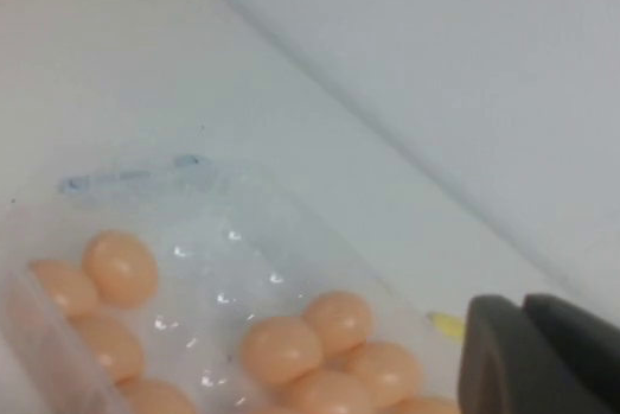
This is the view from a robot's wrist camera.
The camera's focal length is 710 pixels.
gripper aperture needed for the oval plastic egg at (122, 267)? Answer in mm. 41 mm
